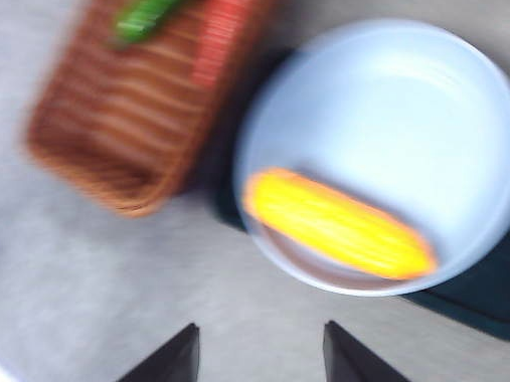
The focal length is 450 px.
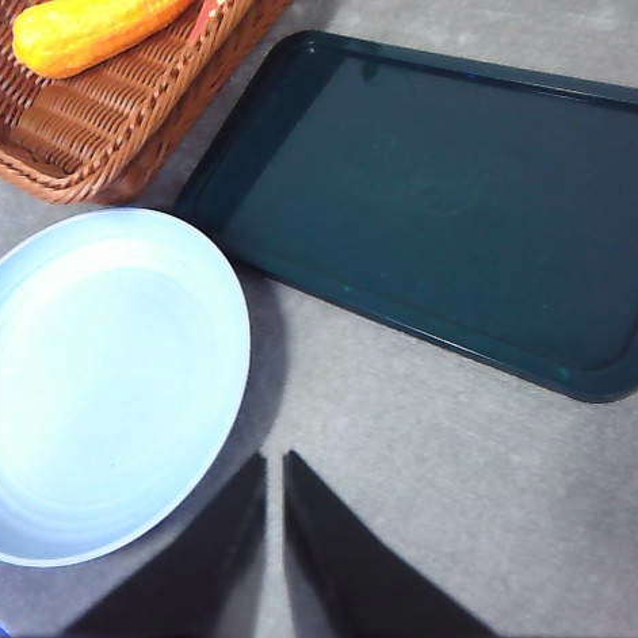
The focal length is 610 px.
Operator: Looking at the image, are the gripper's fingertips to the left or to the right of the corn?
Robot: right
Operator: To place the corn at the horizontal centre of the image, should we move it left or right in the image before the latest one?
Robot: left
